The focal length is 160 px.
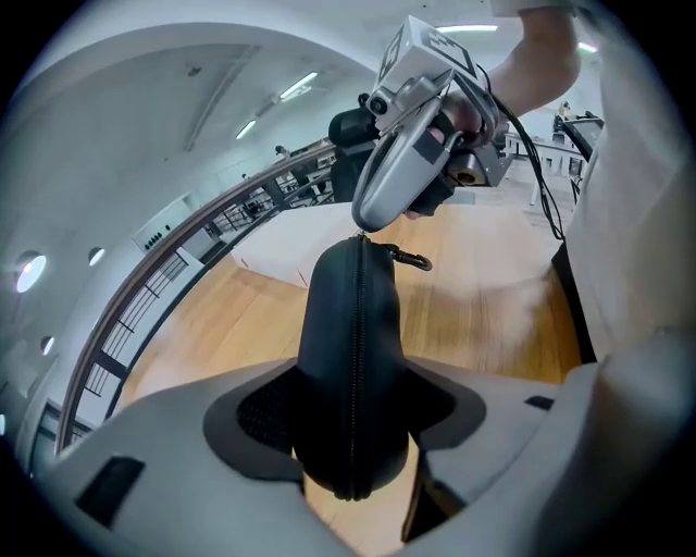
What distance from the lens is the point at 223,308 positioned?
1.106 ft

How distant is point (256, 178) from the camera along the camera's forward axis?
2.530 ft

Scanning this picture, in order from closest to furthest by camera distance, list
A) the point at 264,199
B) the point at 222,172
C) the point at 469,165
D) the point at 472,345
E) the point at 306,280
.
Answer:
1. the point at 469,165
2. the point at 472,345
3. the point at 306,280
4. the point at 264,199
5. the point at 222,172

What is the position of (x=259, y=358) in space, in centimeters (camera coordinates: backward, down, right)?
(-21.6, 12.1, -13.0)

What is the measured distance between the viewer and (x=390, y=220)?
0.349ft

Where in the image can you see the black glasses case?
(351, 326)

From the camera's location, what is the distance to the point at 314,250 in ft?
0.933

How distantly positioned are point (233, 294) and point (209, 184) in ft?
17.123

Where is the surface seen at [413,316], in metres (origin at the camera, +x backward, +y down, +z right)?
(-0.198, 0.049, 0.085)

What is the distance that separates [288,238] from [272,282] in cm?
10.2

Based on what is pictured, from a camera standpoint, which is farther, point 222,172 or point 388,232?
point 222,172

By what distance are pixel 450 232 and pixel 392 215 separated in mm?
256

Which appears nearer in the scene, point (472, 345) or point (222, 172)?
point (472, 345)

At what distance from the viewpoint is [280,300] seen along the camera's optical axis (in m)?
0.294

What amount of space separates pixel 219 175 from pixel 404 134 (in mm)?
5573

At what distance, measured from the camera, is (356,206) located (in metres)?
0.112

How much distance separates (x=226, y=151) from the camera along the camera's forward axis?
3258mm

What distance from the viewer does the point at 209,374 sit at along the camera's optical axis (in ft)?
0.700
